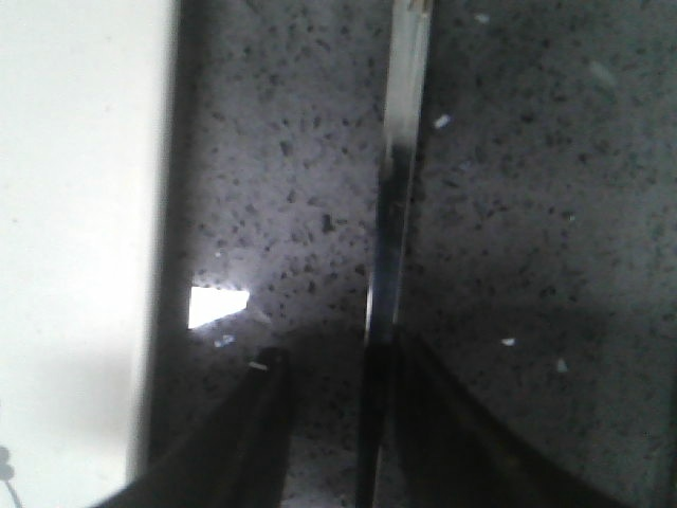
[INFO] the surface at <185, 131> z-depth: 4.8 in
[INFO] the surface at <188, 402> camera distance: 5.0 in
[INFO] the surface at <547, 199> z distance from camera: 4.8 in
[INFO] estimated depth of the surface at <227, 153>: 4.8 in
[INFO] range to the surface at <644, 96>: 4.8 in
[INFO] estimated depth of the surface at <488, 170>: 4.8 in
